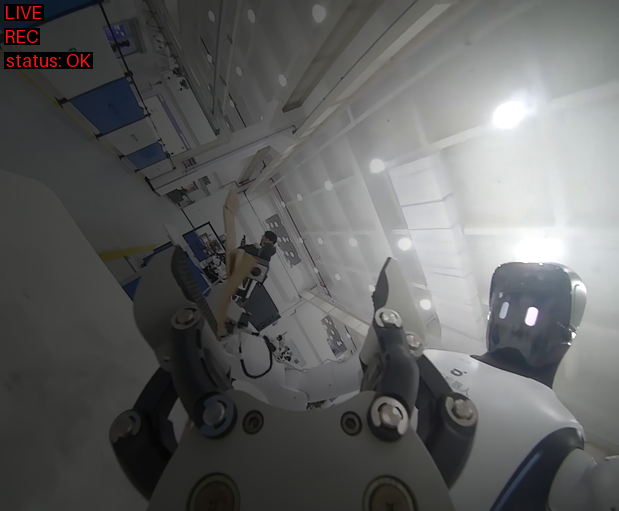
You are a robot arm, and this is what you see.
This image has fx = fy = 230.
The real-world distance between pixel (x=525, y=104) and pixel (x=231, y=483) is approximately 11.6 ft.
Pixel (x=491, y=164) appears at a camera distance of 8.9 ft.
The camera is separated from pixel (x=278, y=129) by 17.7 ft.
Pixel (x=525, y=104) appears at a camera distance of 7.0 ft.
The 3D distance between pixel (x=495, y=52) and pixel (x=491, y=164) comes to 3.9 ft.
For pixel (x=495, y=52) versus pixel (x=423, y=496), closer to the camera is pixel (x=423, y=496).
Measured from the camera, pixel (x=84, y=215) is 7.1 ft away.
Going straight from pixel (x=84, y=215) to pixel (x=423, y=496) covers 10.1 ft.
